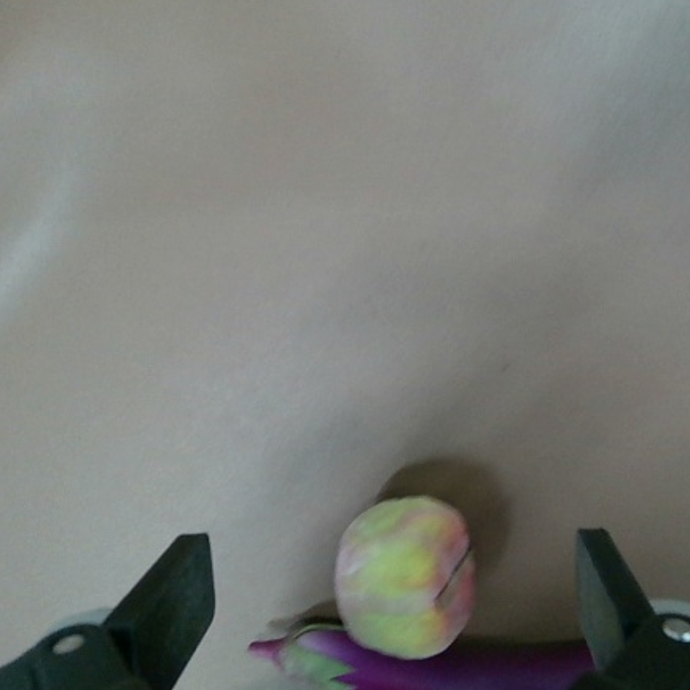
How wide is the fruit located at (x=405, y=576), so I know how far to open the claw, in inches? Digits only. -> 2.9
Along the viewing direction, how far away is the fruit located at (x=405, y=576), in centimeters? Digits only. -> 29.2
